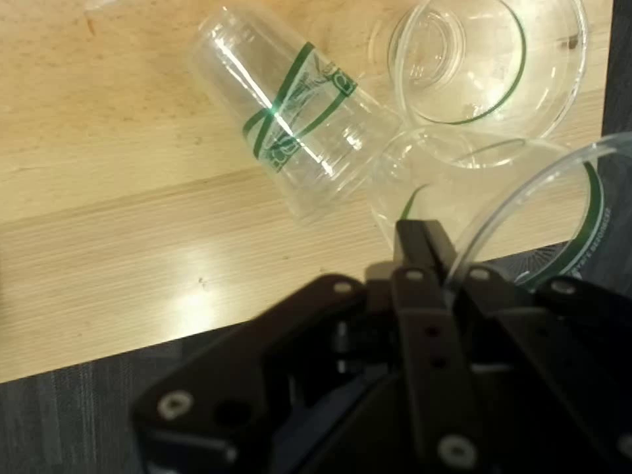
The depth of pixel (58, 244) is 14 inches.
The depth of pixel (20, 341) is 15 inches.
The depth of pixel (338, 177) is 14 inches.
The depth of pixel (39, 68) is 12 inches.
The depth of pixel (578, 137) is 15 inches.
